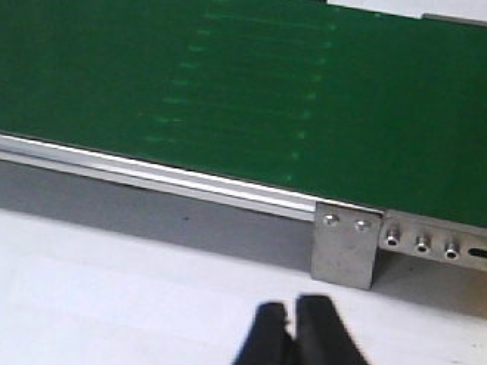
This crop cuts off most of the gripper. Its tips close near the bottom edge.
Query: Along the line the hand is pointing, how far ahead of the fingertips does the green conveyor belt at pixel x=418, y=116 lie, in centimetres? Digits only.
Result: 27.3
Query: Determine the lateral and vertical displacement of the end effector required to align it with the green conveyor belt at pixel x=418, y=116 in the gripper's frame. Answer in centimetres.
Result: 6.5 right, 4.4 down
